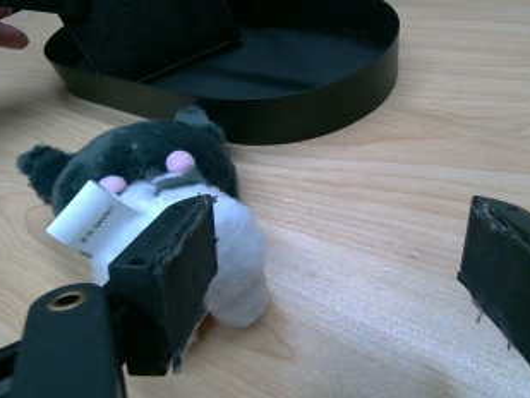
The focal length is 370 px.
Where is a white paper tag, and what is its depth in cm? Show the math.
Position in the image: (95, 217)
Opposite edges: (72, 246), (116, 196)
Size in pixels = √((116 - 72)² + (246 - 196)²) = 67 px
Actual size ≈ 1.8 cm
Depth = focal length × actual size / size in pixels = 370 × 1.8 / 67 = 9.9 cm
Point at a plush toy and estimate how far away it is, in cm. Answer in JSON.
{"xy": [158, 160], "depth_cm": 13.9}
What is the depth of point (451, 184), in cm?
17.2
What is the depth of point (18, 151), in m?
0.25
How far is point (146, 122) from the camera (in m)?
0.16
